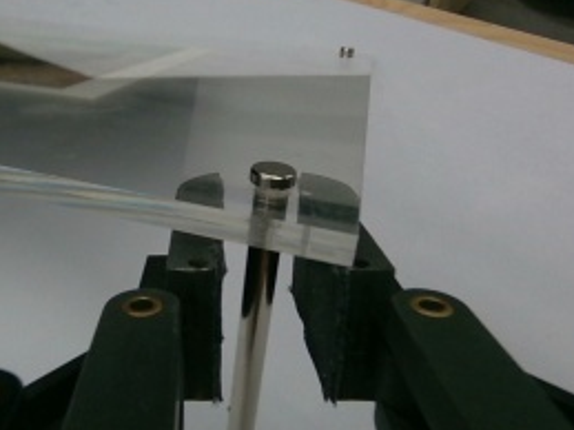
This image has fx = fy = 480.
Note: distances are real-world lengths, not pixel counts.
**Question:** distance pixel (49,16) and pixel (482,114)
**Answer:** about 11.4 inches

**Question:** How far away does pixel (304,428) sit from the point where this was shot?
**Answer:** about 6.1 inches

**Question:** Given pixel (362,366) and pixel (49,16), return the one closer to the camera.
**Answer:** pixel (362,366)

